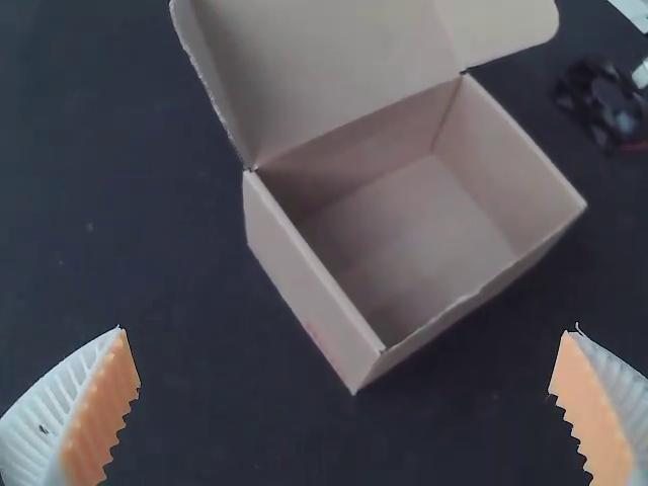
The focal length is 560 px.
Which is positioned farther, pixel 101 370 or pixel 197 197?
pixel 197 197

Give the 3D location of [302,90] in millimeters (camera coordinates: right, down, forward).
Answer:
(-27, -93, 309)

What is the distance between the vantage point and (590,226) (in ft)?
1.451

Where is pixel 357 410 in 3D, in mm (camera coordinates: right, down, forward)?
(5, 100, 342)

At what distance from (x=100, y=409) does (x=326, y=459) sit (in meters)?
0.242

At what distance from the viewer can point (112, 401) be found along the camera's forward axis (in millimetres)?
112

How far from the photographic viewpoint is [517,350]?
1.241 ft

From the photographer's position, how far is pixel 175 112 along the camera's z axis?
1.402 ft

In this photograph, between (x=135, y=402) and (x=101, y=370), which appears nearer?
(x=101, y=370)

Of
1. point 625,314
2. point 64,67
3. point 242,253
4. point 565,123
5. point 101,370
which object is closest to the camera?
point 101,370

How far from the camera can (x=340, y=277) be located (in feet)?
1.245

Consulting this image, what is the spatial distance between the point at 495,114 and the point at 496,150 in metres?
0.028

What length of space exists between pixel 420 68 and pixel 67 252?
279 millimetres

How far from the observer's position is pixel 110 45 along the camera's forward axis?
0.456 meters

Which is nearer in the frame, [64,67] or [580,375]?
[580,375]

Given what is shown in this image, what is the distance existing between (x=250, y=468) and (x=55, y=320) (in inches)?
6.57

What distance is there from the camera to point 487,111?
0.367m

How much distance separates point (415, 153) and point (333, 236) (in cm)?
9.6

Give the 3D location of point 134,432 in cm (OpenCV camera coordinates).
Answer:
(-13.5, 11.3, 31.1)

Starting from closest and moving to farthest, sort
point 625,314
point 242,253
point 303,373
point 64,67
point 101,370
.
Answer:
1. point 101,370
2. point 303,373
3. point 242,253
4. point 625,314
5. point 64,67

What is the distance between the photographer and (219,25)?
276mm

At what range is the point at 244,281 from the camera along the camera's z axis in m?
0.370

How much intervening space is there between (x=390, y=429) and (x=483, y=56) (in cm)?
25.4
